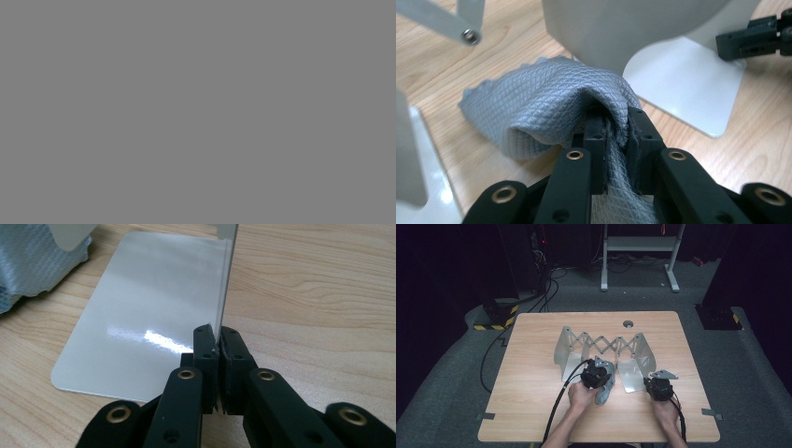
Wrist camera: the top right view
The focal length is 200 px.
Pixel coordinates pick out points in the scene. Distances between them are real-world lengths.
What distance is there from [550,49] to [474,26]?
6.8cm

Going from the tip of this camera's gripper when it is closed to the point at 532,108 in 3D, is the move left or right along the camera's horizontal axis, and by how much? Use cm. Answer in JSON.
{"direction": "left", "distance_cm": 3.5}

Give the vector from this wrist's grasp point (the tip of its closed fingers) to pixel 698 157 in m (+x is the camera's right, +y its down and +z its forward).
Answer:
(0.064, 0.025, 0.031)

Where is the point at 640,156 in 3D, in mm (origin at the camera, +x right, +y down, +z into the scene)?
(17, 16, 75)

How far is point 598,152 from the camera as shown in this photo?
7.6 centimetres

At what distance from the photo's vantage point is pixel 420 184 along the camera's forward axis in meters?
0.124

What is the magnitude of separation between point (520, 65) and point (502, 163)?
0.263ft

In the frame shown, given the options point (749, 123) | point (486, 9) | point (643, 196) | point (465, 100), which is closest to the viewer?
point (643, 196)

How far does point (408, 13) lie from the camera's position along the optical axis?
0.098m

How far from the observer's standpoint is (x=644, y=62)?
178 millimetres

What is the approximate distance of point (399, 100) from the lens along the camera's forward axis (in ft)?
0.485

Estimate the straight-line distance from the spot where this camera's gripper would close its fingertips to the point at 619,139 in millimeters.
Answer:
23

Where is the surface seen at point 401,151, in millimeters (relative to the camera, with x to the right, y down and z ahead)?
(-126, 26, 132)

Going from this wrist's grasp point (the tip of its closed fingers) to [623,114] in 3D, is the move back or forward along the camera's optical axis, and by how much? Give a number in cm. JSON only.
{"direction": "back", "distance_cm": 2.1}

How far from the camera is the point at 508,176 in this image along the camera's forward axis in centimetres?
13.0

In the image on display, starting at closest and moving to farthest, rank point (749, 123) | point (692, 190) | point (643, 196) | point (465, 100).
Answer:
point (692, 190), point (643, 196), point (465, 100), point (749, 123)

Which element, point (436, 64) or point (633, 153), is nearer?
point (633, 153)

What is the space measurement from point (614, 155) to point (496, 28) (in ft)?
0.555

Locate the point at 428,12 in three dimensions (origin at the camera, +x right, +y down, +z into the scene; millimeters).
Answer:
(-83, -50, 101)

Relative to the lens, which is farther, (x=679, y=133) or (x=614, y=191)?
(x=679, y=133)

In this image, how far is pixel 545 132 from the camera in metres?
0.087

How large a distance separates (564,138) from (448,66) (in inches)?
5.30

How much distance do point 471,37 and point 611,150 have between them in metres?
0.108

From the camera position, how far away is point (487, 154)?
13.5 centimetres

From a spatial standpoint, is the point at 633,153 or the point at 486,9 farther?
the point at 486,9

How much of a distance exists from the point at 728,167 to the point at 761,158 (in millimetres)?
28

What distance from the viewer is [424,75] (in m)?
0.158
